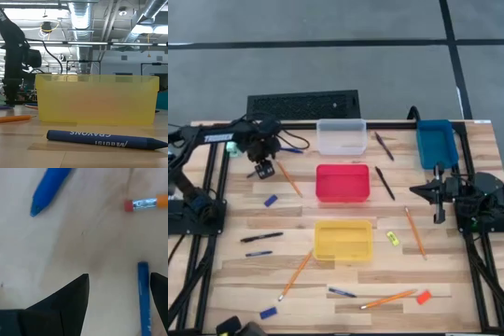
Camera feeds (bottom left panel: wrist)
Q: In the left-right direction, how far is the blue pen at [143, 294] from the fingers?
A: Right 0.019 m.
